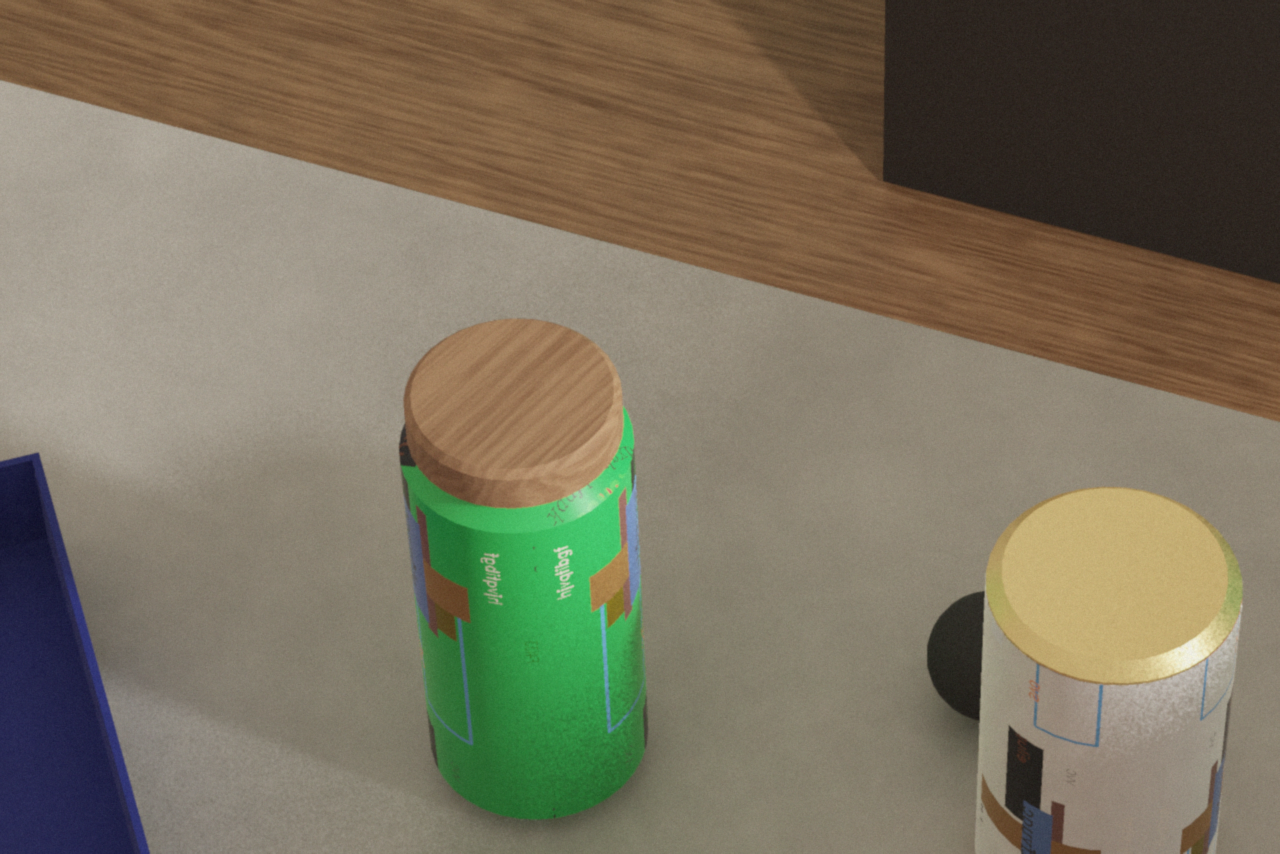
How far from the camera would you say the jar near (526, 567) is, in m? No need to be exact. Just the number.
1.2

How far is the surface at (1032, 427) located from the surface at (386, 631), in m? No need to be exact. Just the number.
0.2

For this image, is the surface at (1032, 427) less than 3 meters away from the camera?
yes

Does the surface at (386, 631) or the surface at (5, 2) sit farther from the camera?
surface at (5, 2)

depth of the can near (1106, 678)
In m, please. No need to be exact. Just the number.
1.1

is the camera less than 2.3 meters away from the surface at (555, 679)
yes

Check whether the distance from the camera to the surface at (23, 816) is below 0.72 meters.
no

